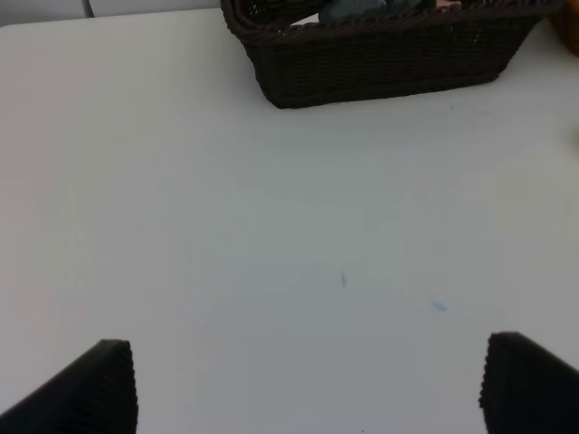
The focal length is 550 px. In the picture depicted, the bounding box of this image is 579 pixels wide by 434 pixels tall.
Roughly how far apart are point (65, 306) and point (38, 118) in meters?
0.209

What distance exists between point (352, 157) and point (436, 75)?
0.105m

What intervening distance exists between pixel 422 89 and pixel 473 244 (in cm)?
16.8

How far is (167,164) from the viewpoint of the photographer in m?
0.468

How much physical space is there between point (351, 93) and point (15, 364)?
33.8 cm

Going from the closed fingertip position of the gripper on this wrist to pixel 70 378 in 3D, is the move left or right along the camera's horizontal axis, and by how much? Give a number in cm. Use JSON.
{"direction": "left", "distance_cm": 4.3}

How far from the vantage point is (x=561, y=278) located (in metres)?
0.384

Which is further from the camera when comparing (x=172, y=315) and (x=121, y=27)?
(x=121, y=27)

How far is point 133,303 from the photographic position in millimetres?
383

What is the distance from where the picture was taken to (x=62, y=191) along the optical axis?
449 mm

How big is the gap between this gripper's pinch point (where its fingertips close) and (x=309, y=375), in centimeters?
23.3

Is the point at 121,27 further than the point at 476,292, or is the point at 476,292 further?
the point at 121,27

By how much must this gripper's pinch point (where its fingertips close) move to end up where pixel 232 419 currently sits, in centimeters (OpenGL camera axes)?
(-4.0, -9.0, -20.8)

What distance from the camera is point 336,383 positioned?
0.343 m

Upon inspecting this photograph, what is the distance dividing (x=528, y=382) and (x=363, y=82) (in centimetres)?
40.3

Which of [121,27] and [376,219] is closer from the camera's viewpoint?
[376,219]

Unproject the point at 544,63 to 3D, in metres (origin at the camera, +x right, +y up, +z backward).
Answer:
(0.240, 0.151, -0.533)

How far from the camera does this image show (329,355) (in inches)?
13.94

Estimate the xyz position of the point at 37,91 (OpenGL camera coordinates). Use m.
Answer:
(-0.245, 0.123, -0.529)

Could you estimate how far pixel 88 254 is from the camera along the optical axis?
1.343ft

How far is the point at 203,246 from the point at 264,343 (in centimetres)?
9.3

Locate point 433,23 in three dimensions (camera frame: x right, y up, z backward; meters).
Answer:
(0.104, 0.147, -0.412)

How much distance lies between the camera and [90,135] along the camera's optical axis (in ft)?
1.610

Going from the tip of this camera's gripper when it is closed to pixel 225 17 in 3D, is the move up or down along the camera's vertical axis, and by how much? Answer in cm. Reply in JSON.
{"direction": "up", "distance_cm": 18.5}

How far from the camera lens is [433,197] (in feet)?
1.425
